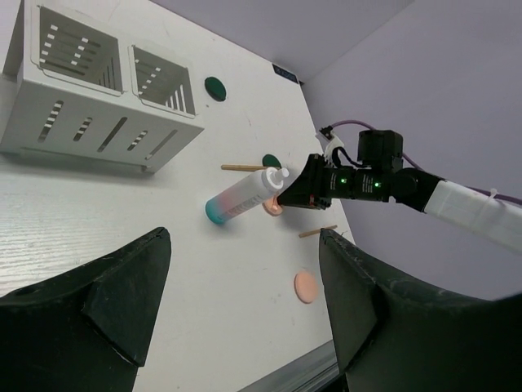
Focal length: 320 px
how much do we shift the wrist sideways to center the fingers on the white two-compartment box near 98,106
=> Left 151 mm.
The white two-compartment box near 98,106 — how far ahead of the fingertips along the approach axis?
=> 188 mm.
